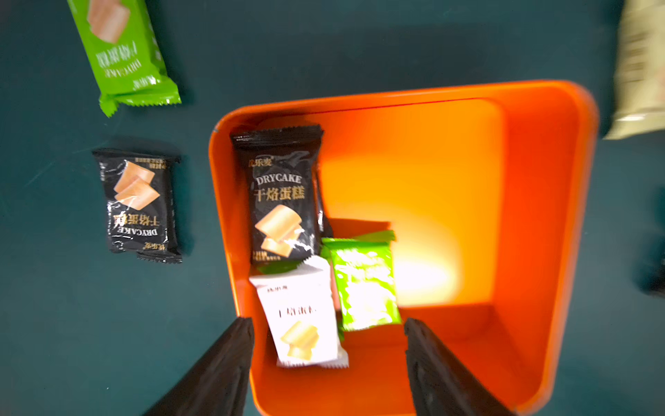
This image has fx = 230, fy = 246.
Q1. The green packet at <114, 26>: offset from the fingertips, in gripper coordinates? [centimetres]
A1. In the end effector's own frame, reaching the green packet at <114, 26> takes a move of 13.3 cm to the left, 11.5 cm up and 11.2 cm forward.

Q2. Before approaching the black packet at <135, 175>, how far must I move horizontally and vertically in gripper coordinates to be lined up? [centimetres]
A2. To center the black packet at <135, 175> on the tool axis, the gripper moves 13.5 cm to the left and 3.2 cm up.

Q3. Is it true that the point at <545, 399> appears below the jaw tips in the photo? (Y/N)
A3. Y.

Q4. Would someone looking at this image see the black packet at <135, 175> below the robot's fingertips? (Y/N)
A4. N.

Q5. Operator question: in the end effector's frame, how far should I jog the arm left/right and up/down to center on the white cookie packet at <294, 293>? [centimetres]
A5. Move 2.4 cm to the left and 3.2 cm down.

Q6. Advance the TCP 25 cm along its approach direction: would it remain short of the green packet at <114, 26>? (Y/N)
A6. N

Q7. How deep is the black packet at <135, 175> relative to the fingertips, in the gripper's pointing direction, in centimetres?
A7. The black packet at <135, 175> is 9.0 cm ahead.

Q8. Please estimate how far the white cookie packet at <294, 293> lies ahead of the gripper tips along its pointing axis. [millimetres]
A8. Looks like 51 mm.

